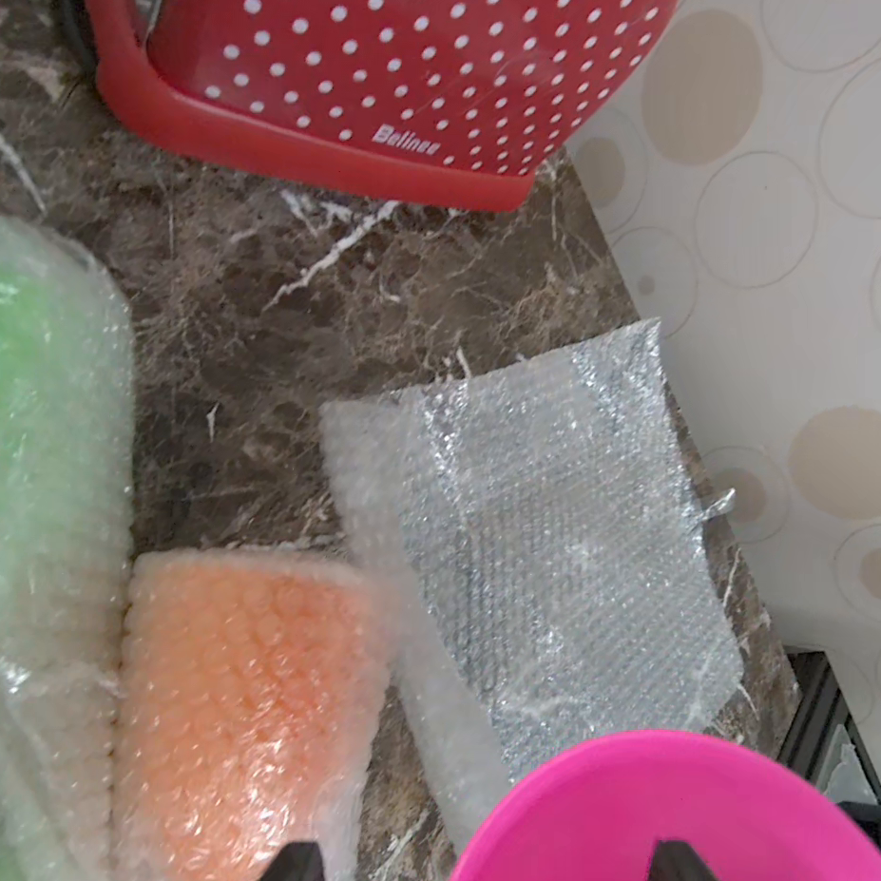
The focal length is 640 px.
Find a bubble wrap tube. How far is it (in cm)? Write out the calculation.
Pixel: (256, 641)
Edge pixels: (115, 796), (358, 824)
Span in the image = √((358 − 115)² + (824 − 796)²) = 245 px
Real span ≈ 8.5 cm
Distance from the camera = focal length × real span / span in the image = 640 × 8.5 / 245 = 22.2 cm
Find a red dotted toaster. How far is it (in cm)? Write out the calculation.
Pixel: (394, 71)
Edge pixels: (96, 76), (626, 76)
Span in the image = 626 − 96 = 530 px
Real span ≈ 26.9 cm
Distance from the camera = focal length × real span / span in the image = 640 × 26.9 / 530 = 32.5 cm
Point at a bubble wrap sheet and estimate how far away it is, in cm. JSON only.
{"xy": [515, 499], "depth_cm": 42.4}
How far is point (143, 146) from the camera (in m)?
0.31
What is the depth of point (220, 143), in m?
0.31
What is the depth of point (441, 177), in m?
0.39
